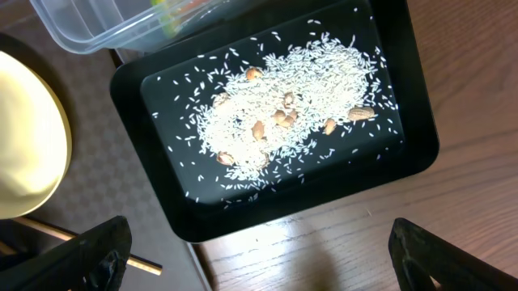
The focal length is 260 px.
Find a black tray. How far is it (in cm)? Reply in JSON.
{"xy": [394, 154], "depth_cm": 28.5}
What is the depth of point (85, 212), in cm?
30.6
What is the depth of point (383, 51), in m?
0.264
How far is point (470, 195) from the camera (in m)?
0.296
